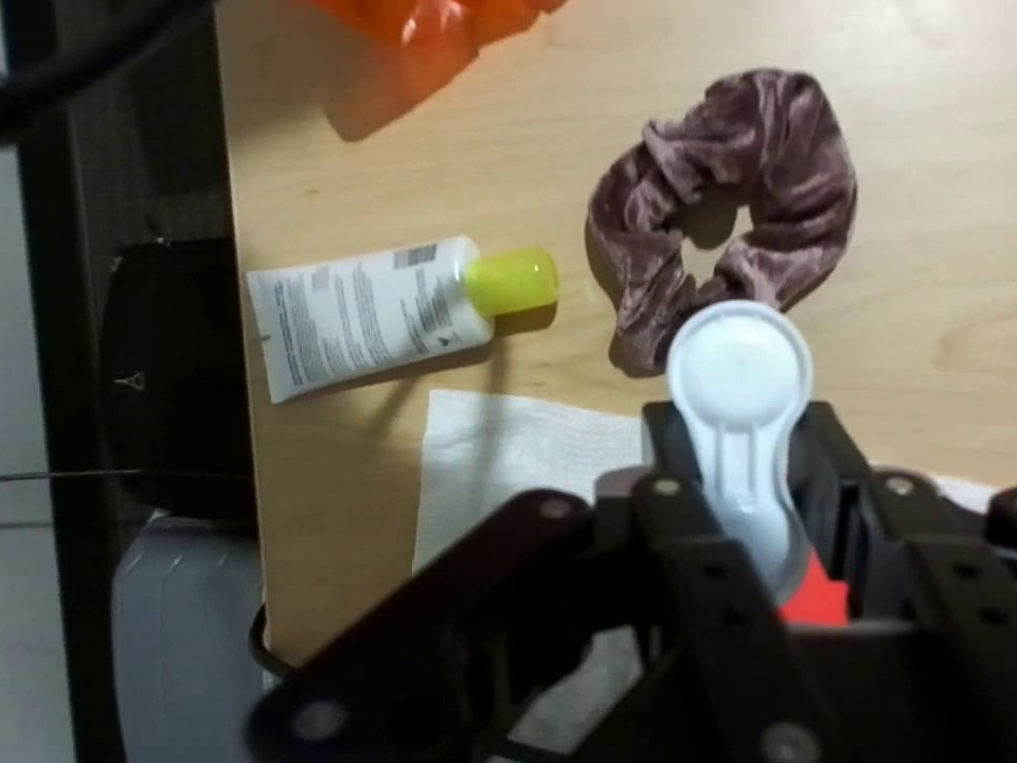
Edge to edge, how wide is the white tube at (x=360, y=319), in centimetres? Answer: About 4.3 cm
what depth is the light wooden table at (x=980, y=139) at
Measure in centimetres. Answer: About 27.3 cm
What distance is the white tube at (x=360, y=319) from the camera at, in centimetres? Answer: About 29.0 cm
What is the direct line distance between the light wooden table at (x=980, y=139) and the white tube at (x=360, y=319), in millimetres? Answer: About 232 mm
